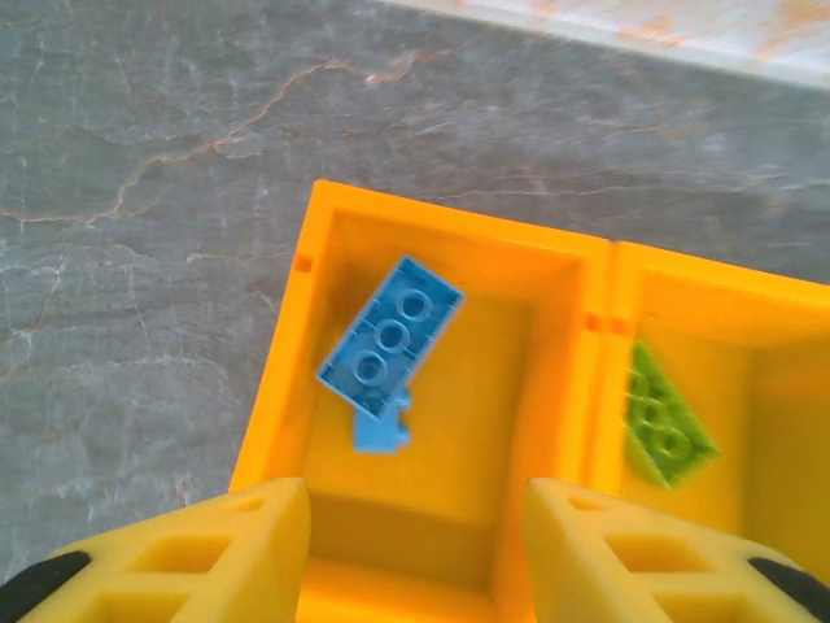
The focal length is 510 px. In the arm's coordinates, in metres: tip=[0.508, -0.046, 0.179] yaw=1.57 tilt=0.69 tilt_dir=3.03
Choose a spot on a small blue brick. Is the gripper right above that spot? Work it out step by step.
Small blue brick: at (370, 369)
Going straight down, the gripper lands at: (389, 459)
Gap right in the picture ≈ -0.009 m
Gap up in the picture ≈ 0.038 m
Picture right, in the arm's axes = (cos(yaw), sin(yaw)) = (cos(1.57), sin(1.57)) = (0.001, 1.000)
Picture up, in the arm's axes = (-sin(yaw), cos(yaw)) = (-1.000, 0.001)
Move = gap right * picture right + gap up * picture up = -0.009 * (0.001, 1.000) + 0.038 * (-1.000, 0.001) = (-0.038, -0.009) m
Target = tip + move = (0.508, -0.046) + (-0.038, -0.009) = (0.470, -0.055) m
Length of the move = sqrt((-0.038)^2 + (-0.009)^2) = 0.039 m
Lined up (within 0.02 m)? 0.039 >= 0.02, so no
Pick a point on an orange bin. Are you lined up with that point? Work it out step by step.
Orange bin: at (416, 528)
Going straight down, the gripper lands at: (389, 459)
Gap right in the picture ≈ 0.014 m
Gap up in the picture ≈ -0.032 m
Picture right, in the arm's axes = (cos(yaw), sin(yaw)) = (cos(1.57), sin(1.57)) = (0.001, 1.000)
Picture up, in the arm's axes = (-sin(yaw), cos(yaw)) = (-1.000, 0.001)
Move = gap right * picture right + gap up * picture up = 0.014 * (0.001, 1.000) + (-0.032) * (-1.000, 0.001) = (0.032, 0.014) m
Target = tip + move = (0.508, -0.046) + (0.032, 0.014) = (0.540, -0.032) m
Length of the move = sqrt(0.032^2 + 0.014^2) = 0.035 m
Lined up (within 0.02 m)? 0.035 >= 0.02, so no
